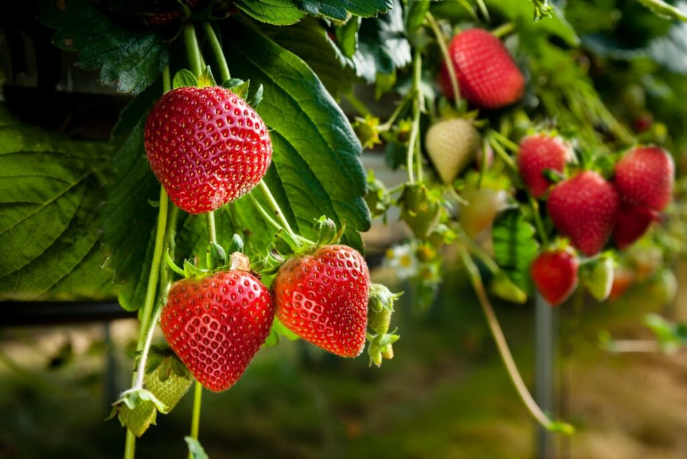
The real-world width of the green unripe strawberry at (x=451, y=146) is close to 0.022m.
Along its longest axis, the strawberry stem at (x=507, y=351) measures 0.103m.
The physical width of the ripe red strawberry at (x=206, y=147) comes out to 0.037m.
Looking at the ripe red strawberry at (x=206, y=147) and the green leaf at (x=304, y=138), the one further back is the green leaf.
